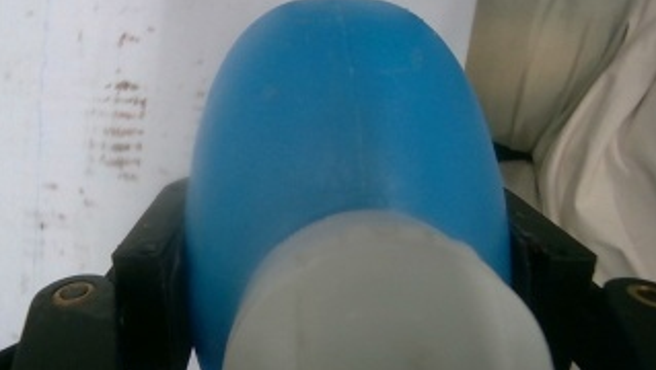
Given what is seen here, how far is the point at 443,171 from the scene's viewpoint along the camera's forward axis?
0.078 m

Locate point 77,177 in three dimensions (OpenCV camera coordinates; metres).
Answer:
(-0.190, -0.005, 0.319)

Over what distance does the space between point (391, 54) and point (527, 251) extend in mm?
43

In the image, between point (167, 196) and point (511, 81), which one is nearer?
point (167, 196)

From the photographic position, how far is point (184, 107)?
1.043ft

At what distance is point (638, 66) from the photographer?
40.5 cm

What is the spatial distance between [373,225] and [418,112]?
0.083ft

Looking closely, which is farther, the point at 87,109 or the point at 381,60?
the point at 87,109

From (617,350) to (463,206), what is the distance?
0.029 metres

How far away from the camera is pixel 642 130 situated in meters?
0.397

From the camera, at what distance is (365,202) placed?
0.236 ft

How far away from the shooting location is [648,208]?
15.43 inches

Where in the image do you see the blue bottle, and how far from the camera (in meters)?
(346, 116), 0.076 meters

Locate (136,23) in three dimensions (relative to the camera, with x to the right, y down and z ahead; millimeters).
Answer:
(-138, -117, 307)

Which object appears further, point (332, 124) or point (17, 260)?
point (17, 260)

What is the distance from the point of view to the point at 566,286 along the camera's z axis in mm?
79

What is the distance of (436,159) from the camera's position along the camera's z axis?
78 mm
